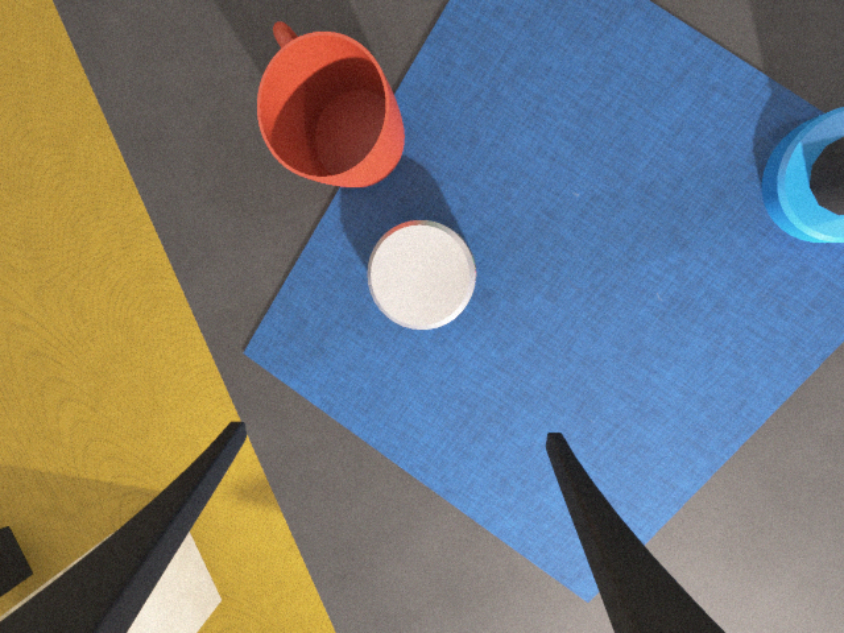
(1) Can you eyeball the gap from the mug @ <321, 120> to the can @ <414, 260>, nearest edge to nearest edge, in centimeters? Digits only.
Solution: 3.9
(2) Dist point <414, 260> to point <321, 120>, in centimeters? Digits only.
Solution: 14.5
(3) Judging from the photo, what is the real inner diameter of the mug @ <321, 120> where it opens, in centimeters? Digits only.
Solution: 8.6
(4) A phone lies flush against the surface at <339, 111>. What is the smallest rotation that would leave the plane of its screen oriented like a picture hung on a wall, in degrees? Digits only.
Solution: 90
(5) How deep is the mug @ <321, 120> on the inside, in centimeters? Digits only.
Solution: 7.6
